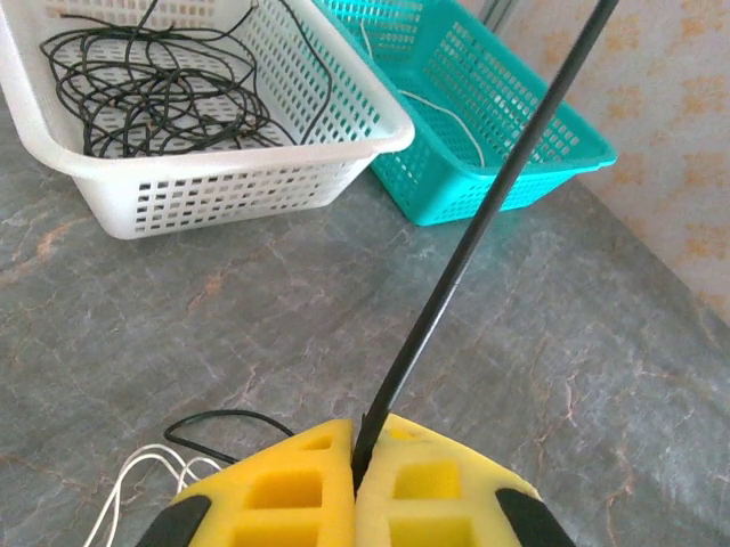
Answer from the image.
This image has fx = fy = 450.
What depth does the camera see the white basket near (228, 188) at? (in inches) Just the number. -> 11.8
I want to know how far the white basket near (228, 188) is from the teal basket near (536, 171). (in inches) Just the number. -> 10.3
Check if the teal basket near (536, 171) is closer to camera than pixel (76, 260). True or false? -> false
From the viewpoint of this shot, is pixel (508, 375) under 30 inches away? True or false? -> true
